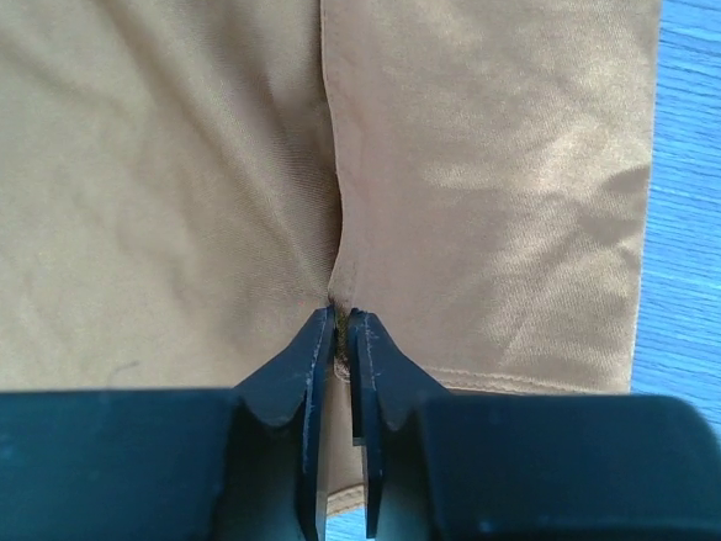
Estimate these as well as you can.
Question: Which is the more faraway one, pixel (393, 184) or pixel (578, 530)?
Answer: pixel (393, 184)

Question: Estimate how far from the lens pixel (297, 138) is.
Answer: 17.7 centimetres

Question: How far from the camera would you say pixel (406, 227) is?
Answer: 18.1 centimetres

